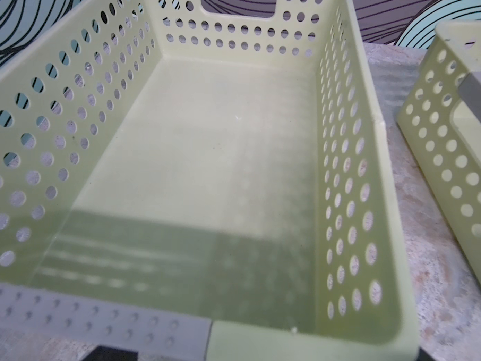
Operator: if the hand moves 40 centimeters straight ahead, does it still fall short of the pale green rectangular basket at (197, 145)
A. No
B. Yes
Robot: A
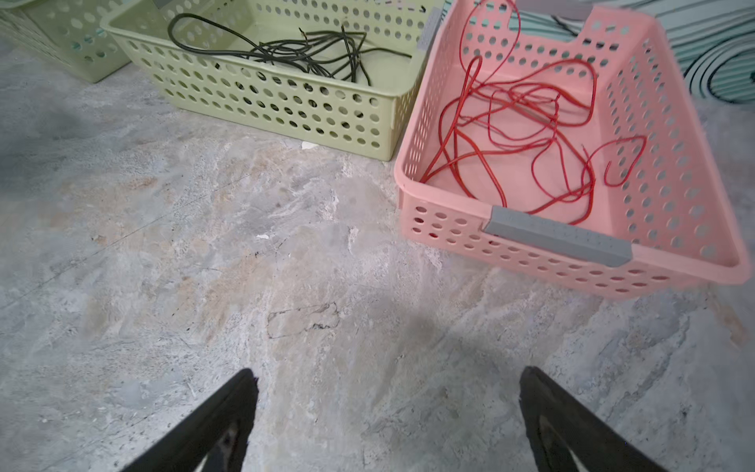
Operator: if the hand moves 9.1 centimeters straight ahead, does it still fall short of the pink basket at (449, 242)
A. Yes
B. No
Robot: A
